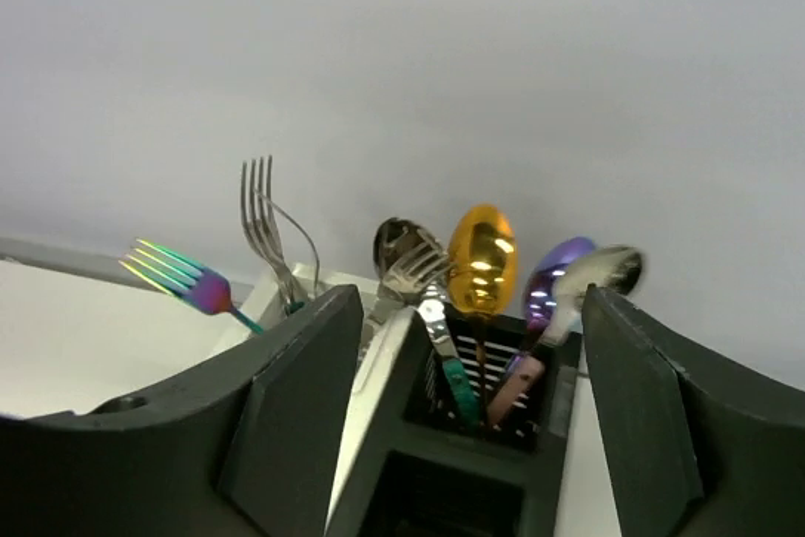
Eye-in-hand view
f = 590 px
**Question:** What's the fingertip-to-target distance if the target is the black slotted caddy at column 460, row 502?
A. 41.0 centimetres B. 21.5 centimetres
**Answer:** B

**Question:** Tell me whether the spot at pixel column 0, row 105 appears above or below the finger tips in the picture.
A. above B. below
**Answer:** A

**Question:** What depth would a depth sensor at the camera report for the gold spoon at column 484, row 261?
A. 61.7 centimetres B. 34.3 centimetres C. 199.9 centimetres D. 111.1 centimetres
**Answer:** B

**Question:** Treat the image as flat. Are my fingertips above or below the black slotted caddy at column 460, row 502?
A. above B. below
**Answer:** A

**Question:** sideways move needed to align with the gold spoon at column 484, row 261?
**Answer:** 0.9 centimetres to the right.

